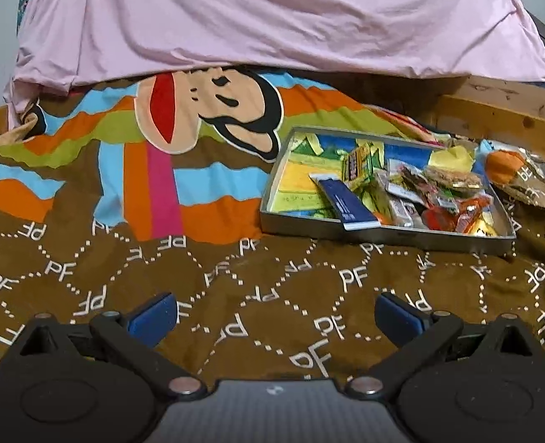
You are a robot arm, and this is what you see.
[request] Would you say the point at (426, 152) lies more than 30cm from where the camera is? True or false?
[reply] True.
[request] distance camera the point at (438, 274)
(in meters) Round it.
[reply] 0.31m.
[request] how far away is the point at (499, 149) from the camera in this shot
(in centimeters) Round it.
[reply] 46cm.
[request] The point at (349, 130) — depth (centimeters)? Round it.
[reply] 55cm.
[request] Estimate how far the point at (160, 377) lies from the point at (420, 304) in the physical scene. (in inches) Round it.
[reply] 11in.
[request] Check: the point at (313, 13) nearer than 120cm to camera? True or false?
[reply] True.
